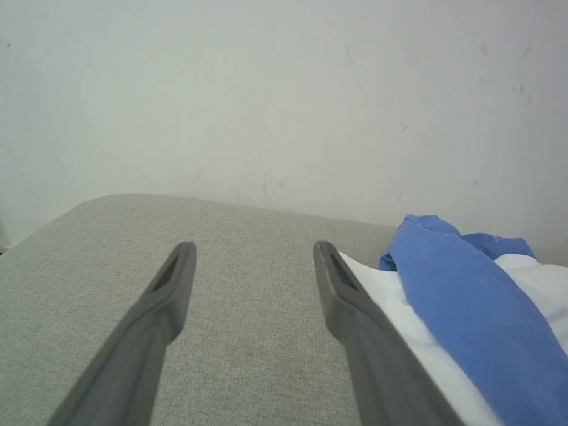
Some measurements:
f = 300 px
From the lens, the surface at (218,326) is about 24.7 cm away.
The estimated depth of the surface at (19,190) from the camera is 69.6 cm.
The distance separating the surface at (383,199) and the surface at (307,79) is roughly 27.1 cm.
Ranking the surface at (383,199) and the surface at (62,270) by depth, the farther comes out as the surface at (383,199).
The distance separating the surface at (62,270) and the surface at (218,326) is roughly 18.7 cm.
The range from the camera to the surface at (62,185) is 67.5 cm.
Straight-line distance, the surface at (440,122) to the surface at (62,185): 81.2 cm.
